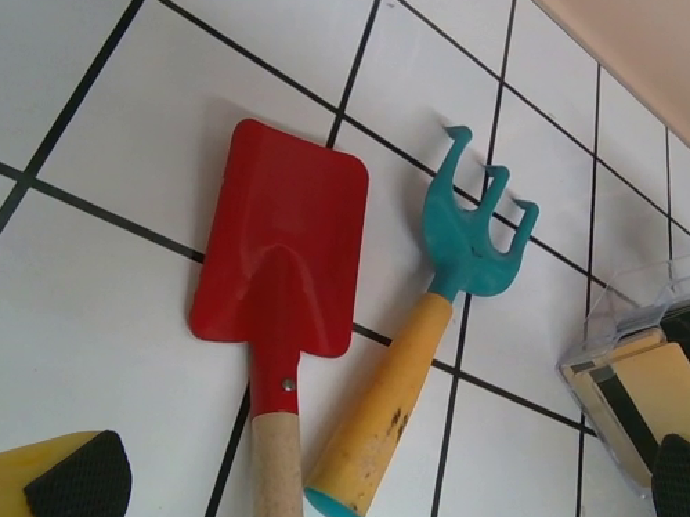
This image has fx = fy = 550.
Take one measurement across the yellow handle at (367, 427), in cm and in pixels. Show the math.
Actual size ≈ 10.2 cm
Opposite edges: (328, 516), (428, 293)
Size in pixels = √((428 − 328)² + (516 − 293)²) = 244 px
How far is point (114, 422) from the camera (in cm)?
18.0
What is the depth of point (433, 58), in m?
0.326
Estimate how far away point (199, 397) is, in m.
0.198
